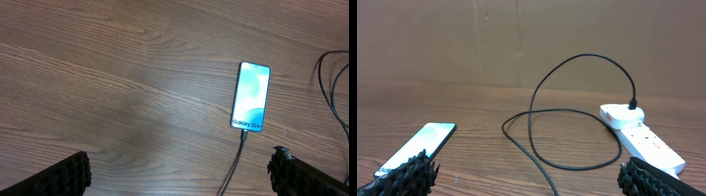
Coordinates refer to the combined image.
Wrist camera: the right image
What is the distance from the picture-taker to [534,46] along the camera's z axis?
592 mm

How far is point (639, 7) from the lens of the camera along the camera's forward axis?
49.5 cm

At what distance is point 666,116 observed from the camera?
467mm

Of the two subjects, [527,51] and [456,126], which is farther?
[527,51]

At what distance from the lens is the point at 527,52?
60.5 cm

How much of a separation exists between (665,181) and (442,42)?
28.04 inches

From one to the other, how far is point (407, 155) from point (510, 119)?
216 millimetres

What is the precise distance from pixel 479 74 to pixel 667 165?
570 mm

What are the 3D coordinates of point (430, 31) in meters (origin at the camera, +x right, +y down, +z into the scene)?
(-0.336, -0.224, 0.641)

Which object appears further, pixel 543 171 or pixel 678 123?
pixel 678 123

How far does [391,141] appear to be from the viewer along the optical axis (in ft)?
1.341

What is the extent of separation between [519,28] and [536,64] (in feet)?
0.394

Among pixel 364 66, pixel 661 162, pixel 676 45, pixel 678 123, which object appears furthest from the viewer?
pixel 364 66

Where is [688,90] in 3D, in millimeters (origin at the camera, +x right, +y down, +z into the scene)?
(453, -22, 552)

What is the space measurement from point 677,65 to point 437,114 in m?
0.669

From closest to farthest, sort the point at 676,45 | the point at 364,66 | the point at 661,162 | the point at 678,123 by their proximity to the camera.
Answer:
the point at 661,162 → the point at 678,123 → the point at 676,45 → the point at 364,66

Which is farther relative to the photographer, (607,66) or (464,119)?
(607,66)

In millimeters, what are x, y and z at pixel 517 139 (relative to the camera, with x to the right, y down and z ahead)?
(-29, 86, 405)

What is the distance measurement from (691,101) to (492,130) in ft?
1.806

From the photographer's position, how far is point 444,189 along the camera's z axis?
300mm

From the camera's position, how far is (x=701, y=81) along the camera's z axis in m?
0.535

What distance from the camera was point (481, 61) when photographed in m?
0.647

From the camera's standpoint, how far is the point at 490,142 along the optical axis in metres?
0.400
